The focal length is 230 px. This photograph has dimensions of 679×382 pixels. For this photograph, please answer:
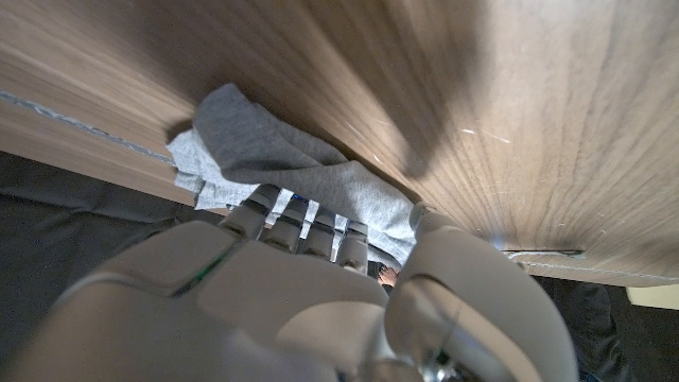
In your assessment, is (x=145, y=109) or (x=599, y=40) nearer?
(x=599, y=40)

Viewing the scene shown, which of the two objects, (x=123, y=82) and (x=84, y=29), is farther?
(x=123, y=82)

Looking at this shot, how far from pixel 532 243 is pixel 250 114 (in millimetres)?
327

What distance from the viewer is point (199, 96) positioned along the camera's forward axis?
114 mm

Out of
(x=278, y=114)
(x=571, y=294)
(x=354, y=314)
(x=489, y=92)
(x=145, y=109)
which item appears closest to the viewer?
(x=354, y=314)

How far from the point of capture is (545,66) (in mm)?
71

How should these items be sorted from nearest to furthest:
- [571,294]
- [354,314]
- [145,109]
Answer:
[354,314], [145,109], [571,294]

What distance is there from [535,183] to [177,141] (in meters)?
0.22

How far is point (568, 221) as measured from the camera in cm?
18.6

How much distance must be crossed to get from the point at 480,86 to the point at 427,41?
1.05 inches

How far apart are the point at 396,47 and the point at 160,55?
9.2cm

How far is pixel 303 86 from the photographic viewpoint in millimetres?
96

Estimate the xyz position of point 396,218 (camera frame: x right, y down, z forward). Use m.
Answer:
(0.038, 0.012, 0.145)

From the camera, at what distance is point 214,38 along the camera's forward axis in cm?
8.2

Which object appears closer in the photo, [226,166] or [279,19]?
[279,19]

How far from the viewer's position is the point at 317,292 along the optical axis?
0.211 ft

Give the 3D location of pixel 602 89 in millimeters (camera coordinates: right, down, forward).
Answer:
(85, -32, 75)

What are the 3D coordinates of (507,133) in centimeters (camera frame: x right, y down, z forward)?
(7.5, -2.5, 10.2)

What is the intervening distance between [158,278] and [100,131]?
0.19 meters

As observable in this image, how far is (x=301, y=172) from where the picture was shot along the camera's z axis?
0.11m

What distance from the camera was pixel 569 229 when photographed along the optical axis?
0.20 m

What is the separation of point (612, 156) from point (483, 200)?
7.5cm

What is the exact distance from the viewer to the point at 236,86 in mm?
100
